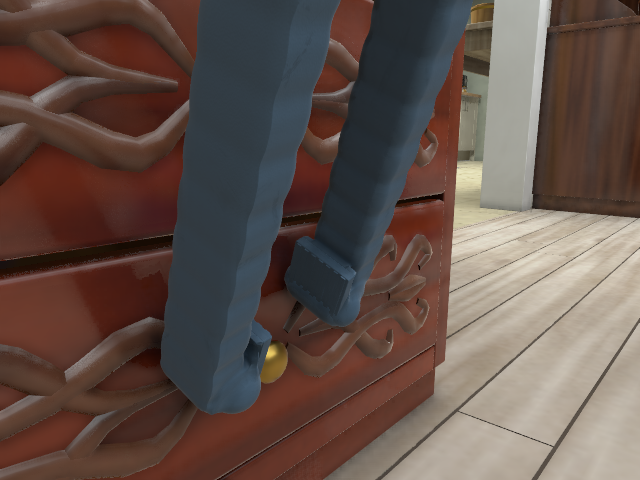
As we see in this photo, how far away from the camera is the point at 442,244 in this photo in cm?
47.2

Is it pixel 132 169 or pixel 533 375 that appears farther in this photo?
pixel 533 375

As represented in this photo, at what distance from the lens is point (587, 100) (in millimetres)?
1838

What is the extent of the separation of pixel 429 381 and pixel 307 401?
0.214m

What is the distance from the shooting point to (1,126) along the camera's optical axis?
0.180m

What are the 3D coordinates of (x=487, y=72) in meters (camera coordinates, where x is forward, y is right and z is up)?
(3.394, 1.127, 1.127)

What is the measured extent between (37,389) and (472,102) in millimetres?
7335

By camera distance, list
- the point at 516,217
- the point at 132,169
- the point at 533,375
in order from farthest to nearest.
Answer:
the point at 516,217 → the point at 533,375 → the point at 132,169

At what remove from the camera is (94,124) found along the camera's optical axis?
0.205m

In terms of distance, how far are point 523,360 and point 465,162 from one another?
6376 millimetres

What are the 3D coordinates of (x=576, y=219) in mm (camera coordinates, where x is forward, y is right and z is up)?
(1749, 889, 71)

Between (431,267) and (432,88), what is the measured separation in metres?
0.265

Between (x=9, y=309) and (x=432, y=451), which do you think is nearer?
(x=9, y=309)

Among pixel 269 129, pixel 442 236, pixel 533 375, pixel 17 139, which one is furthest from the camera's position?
pixel 533 375

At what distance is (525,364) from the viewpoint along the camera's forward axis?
1.963 feet

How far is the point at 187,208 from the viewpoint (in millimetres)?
173

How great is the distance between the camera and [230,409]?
0.741 feet

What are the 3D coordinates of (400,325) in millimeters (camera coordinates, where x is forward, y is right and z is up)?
(422, 67, -72)

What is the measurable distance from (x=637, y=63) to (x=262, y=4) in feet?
6.617

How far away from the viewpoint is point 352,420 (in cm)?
39.2

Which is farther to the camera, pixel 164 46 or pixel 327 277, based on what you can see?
pixel 327 277

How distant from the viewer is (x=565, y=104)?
188.7cm

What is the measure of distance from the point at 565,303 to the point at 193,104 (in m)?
0.820
